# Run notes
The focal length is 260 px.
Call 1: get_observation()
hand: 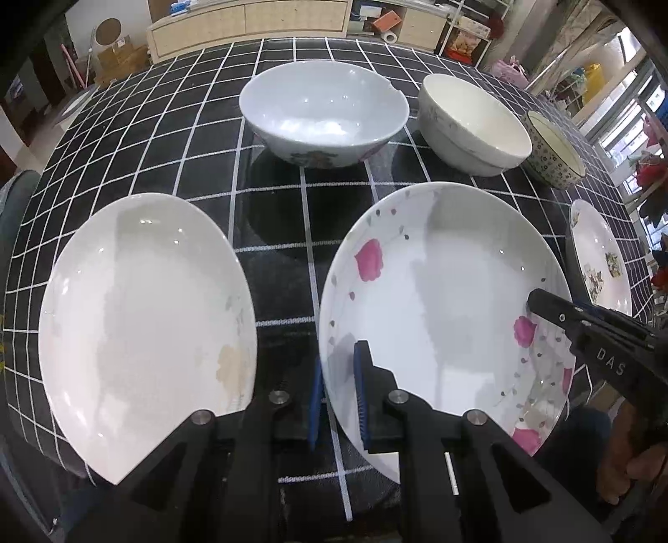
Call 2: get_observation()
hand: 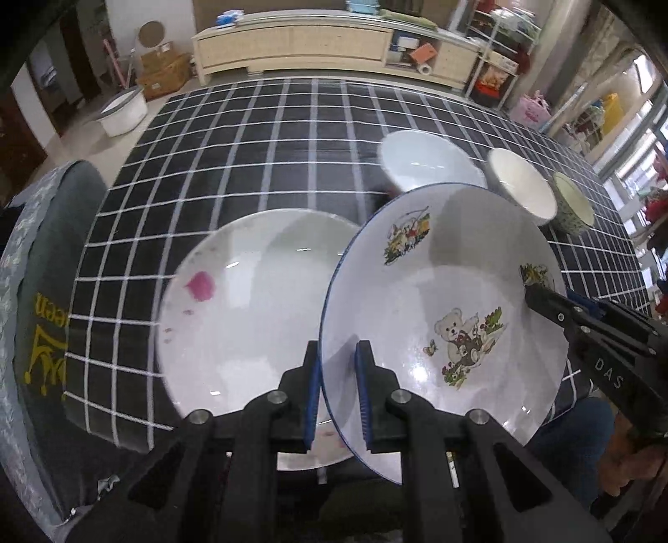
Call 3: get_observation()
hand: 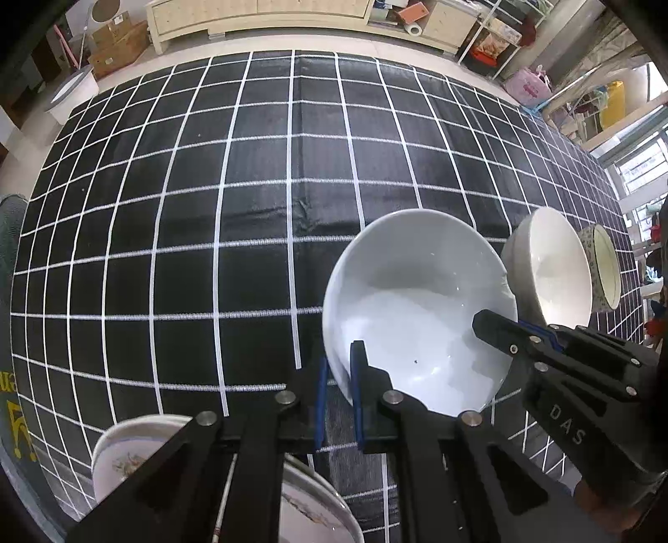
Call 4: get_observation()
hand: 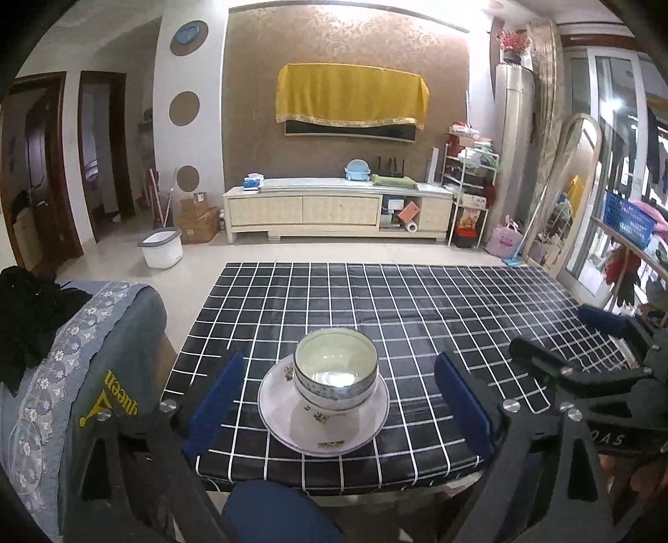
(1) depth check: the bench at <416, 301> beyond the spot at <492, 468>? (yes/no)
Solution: yes
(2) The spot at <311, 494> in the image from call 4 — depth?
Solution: around 9.5 in
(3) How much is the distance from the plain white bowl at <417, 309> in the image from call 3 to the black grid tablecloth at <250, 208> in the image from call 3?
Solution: around 5.2 in
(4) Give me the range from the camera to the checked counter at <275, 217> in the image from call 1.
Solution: around 6.3 in
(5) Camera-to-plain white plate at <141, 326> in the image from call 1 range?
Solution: around 4.7 in
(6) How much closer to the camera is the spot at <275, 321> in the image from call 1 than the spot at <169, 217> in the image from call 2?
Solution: 3.5 in
